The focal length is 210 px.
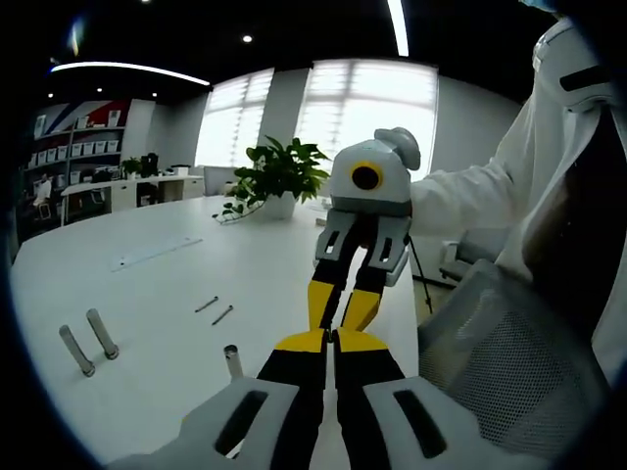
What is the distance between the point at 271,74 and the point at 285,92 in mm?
635

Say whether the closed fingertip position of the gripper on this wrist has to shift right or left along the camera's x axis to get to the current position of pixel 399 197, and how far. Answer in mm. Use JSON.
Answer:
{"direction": "right", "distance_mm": 59}

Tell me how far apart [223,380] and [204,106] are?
4846mm

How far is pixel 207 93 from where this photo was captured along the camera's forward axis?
3050mm

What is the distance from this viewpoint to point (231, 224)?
702 mm

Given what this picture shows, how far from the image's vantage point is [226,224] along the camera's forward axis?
69.0 cm

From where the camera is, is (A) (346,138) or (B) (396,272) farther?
(A) (346,138)

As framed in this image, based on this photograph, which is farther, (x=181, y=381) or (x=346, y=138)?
(x=346, y=138)

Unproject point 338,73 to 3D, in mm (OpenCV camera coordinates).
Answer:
(161, -2253, 2169)

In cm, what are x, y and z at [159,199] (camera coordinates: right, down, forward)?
(-310.6, -73.4, 286.4)

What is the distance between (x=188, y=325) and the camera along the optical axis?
22.7 centimetres

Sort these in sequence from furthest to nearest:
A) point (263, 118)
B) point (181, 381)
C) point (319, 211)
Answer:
point (263, 118)
point (319, 211)
point (181, 381)

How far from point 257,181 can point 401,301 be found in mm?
698

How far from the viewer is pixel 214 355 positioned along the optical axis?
0.20 m

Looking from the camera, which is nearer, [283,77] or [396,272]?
[396,272]

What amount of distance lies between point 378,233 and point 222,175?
1740 millimetres

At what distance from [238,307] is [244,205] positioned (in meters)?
0.56

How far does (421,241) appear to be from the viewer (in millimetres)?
2259

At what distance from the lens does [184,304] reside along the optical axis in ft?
0.87

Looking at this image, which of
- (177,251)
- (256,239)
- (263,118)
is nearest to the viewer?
(177,251)

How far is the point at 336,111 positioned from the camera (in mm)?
2314

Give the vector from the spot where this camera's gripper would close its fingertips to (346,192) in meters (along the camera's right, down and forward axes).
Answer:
(0.014, -0.100, 0.068)

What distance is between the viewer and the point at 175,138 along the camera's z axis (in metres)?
3.57

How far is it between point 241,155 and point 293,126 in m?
1.08

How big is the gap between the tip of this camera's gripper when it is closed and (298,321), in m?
0.20

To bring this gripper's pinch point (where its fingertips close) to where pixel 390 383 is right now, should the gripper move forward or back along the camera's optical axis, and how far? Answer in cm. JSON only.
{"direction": "back", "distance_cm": 6.0}

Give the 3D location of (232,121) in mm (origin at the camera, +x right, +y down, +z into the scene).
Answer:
(-1658, -2063, 2961)
